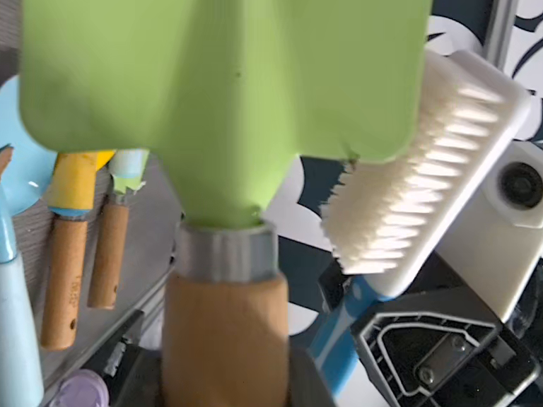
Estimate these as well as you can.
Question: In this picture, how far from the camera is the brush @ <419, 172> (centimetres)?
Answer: 15.9cm

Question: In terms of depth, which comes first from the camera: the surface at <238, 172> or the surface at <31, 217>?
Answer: the surface at <238, 172>

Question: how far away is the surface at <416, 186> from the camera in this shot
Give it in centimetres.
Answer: 16.3cm

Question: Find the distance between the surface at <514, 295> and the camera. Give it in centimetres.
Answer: 25.4cm

